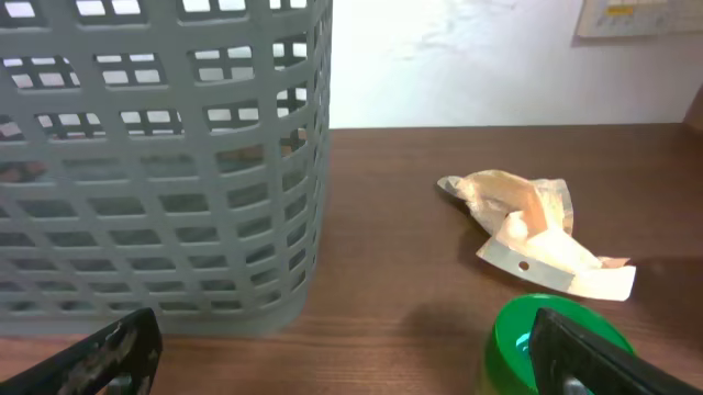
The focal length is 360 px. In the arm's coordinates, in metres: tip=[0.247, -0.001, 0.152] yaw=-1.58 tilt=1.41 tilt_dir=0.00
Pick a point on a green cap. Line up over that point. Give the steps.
Green cap: pixel (509, 363)
Spot straight below the gripper: below the picture
Offset right in the picture: about 0.073 m
Offset up in the picture: about 0.037 m
Picture right, in the arm's axes = (cos(yaw), sin(yaw)) = (cos(-1.58), sin(-1.58)) = (-0.009, -1.000)
Picture up, in the arm's axes = (-sin(yaw), cos(yaw)) = (1.000, -0.009)
Move = offset right * picture right + offset up * picture up = 0.073 * (-0.009, -1.000) + 0.037 * (1.000, -0.009) = (0.036, -0.073) m
Target = tip + move = (0.247, -0.001) + (0.036, -0.073) = (0.283, -0.074) m
Distance to move = sqrt(0.036^2 + (-0.073)^2) = 0.081 m
Lined up already (within 0.02 m)? 0.081 >= 0.02, so no
